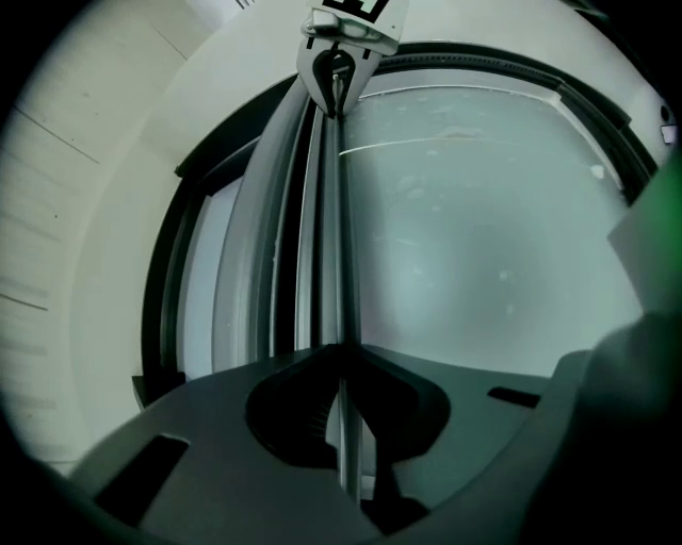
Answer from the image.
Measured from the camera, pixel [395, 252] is 6.7 inches away.
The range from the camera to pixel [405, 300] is 6.1 inches.
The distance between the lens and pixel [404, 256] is 6.6 inches.
